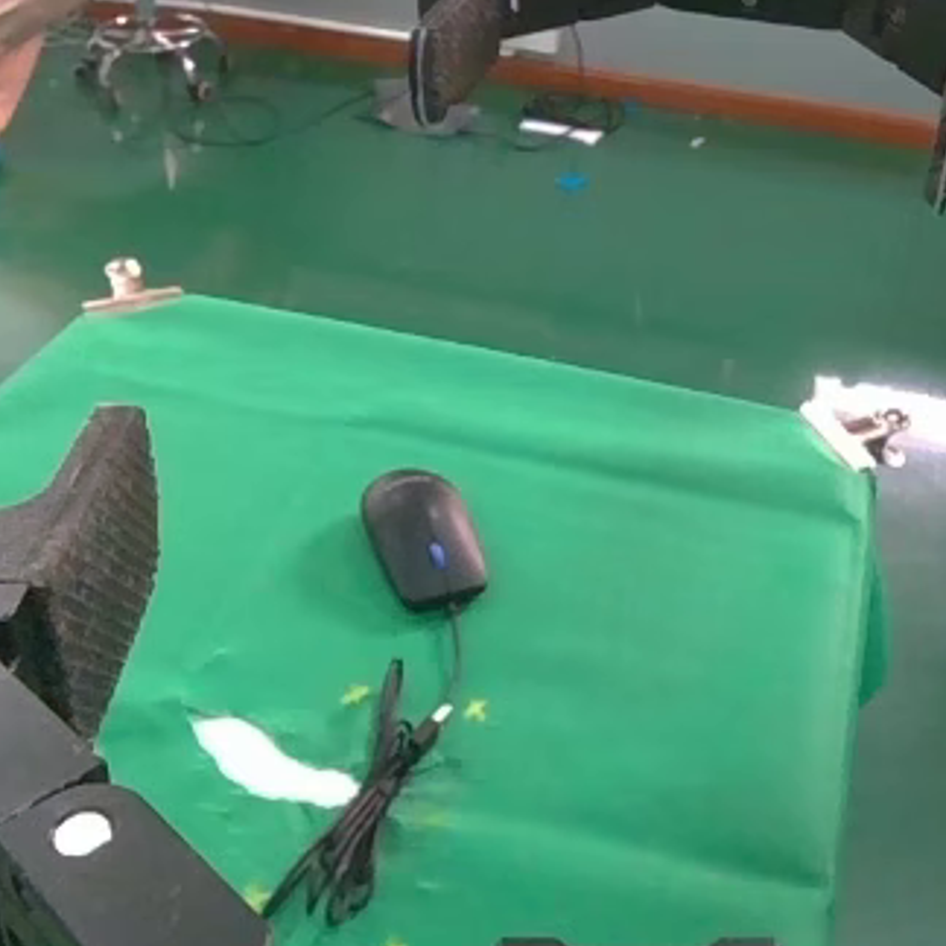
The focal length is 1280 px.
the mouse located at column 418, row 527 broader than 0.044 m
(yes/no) yes
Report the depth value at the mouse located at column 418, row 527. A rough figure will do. about 74 cm
